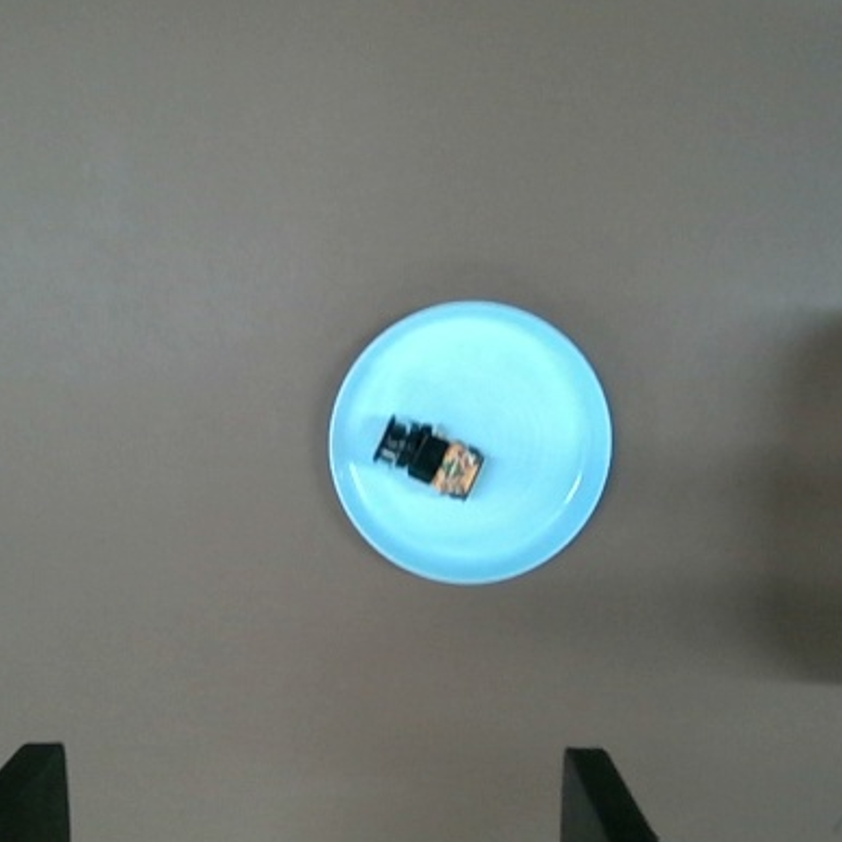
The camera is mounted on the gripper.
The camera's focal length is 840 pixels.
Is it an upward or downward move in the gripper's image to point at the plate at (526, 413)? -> Up.
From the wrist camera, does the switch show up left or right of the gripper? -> Right.
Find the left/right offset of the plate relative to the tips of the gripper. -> Right: 0.116 m.
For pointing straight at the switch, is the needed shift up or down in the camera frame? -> Up.
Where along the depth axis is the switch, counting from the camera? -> 0.543 m.
